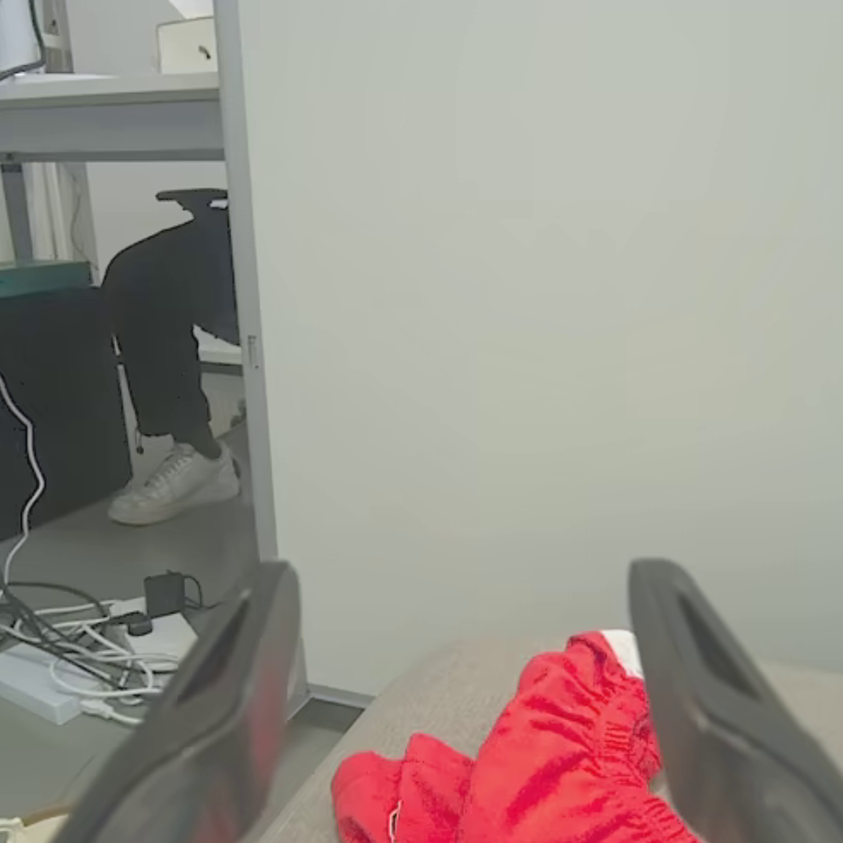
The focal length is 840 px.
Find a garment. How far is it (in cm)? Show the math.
Pixel: (171, 276)
Edges: (162, 229), (179, 437)
Apparent span = √((179 − 162)² + (437 − 229)²) = 209 px
Actual span ≈ 46.1 cm
Depth = focal length × actual span ÷ apparent span = 840 × 46.1 ÷ 209 = 185.3 cm
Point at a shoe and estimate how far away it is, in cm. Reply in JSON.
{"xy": [194, 481], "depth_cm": 193.8}
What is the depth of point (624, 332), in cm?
76.6
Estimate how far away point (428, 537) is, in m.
0.913
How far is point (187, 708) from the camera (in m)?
0.079
